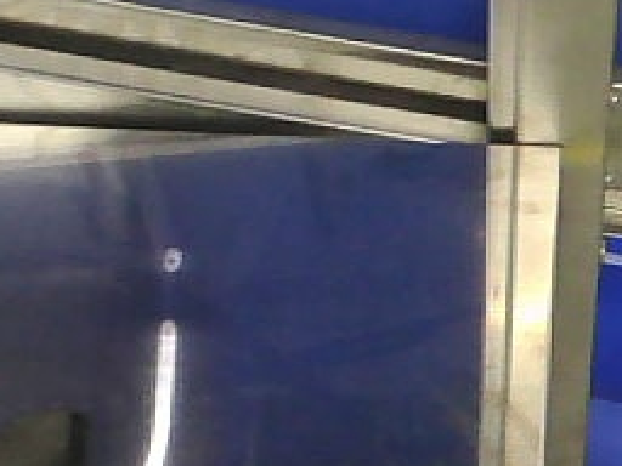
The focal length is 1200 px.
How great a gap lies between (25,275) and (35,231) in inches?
1.45

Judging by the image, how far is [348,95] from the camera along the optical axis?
694 millimetres

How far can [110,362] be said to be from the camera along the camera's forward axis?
515 millimetres

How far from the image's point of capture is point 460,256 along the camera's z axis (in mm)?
559

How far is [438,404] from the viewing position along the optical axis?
1.560 feet

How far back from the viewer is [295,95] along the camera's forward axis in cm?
68.6

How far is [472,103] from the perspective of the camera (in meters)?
0.690

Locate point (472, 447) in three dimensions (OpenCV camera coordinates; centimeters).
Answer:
(6.2, 8.3, 45.3)

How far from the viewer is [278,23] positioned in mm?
697

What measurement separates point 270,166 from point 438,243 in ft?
0.379

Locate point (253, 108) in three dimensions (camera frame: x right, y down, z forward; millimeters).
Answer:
(-31, -69, 681)

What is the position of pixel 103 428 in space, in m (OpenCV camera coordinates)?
(-0.081, 0.077, 0.480)

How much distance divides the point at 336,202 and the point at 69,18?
20.9 centimetres

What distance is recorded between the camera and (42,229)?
0.605 m

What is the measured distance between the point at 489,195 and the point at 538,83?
0.069 meters

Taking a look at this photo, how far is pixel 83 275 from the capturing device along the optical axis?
57.1 cm

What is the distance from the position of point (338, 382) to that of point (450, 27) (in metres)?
0.298
